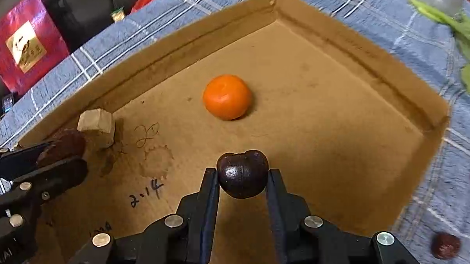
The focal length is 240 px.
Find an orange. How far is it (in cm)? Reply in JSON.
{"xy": [227, 97], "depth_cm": 16.2}
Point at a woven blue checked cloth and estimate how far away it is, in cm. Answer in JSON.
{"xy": [370, 4], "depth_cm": 27.2}
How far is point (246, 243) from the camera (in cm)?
12.9
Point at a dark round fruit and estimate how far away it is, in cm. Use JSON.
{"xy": [242, 173], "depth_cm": 10.8}
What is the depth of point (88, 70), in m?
0.22
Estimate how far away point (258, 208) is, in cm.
14.1
